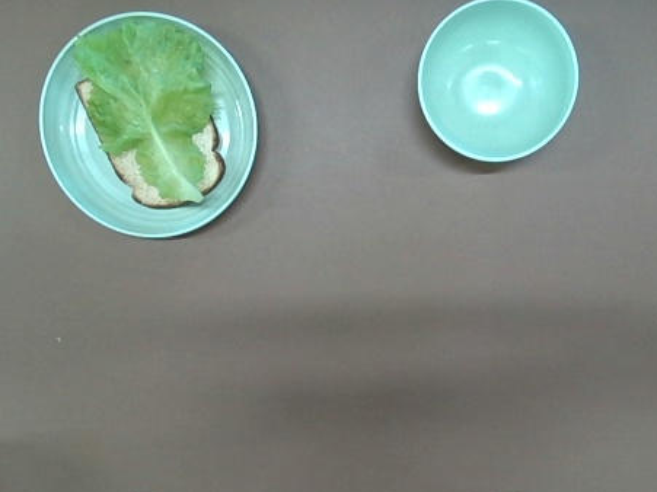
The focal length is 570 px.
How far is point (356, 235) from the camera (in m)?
0.55
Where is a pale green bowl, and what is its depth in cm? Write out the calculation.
Position in the image: (498, 64)
Edges: (418, 78), (577, 78)
Apparent size = 577 − 418 = 159 px
Real size ≈ 13.4 cm
Depth = focal length × real size ÷ apparent size = 570 × 13.4 ÷ 159 = 48.0 cm
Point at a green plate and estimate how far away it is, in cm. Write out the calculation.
Position in the image: (85, 173)
Edges: (40, 125), (257, 125)
Apparent size = 257 − 40 = 217 px
Real size ≈ 19.9 cm
Depth = focal length × real size ÷ apparent size = 570 × 19.9 ÷ 217 = 52.3 cm
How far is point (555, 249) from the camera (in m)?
0.55
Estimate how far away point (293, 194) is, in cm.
54.3
